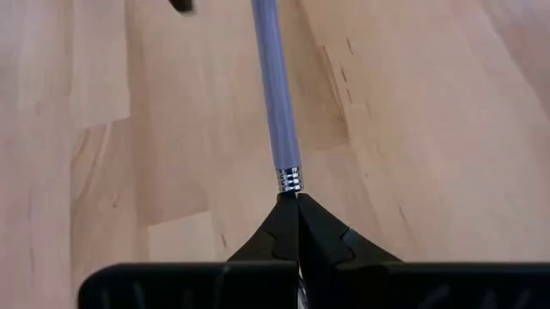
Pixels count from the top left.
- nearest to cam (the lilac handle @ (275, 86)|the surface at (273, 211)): surface at (273, 211)
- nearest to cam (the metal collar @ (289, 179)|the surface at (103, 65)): metal collar @ (289, 179)
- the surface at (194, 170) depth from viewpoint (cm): 18
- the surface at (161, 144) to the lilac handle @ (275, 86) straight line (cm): 11
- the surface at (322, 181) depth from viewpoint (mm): 173
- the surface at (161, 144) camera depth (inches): 8
